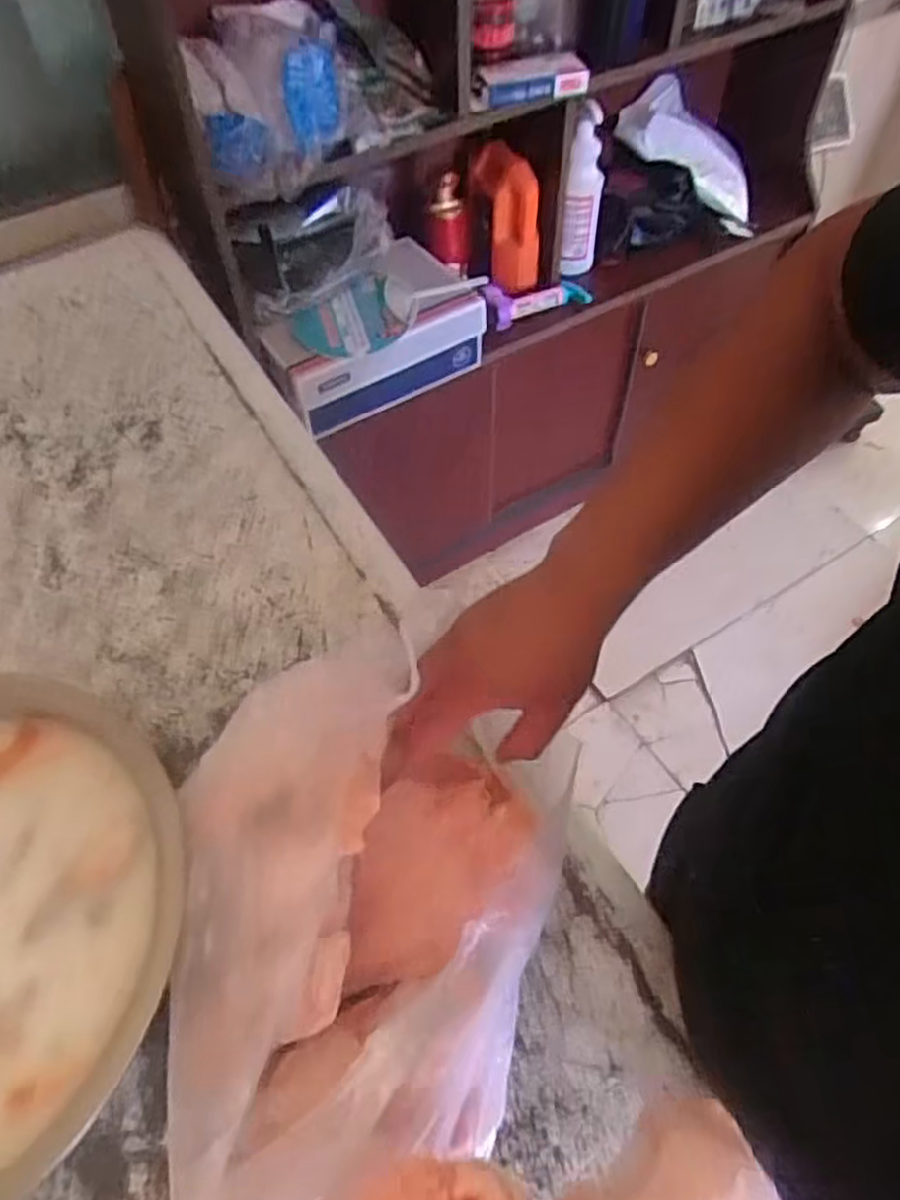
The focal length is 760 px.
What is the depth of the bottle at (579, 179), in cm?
126.5
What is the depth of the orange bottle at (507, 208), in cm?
121.8
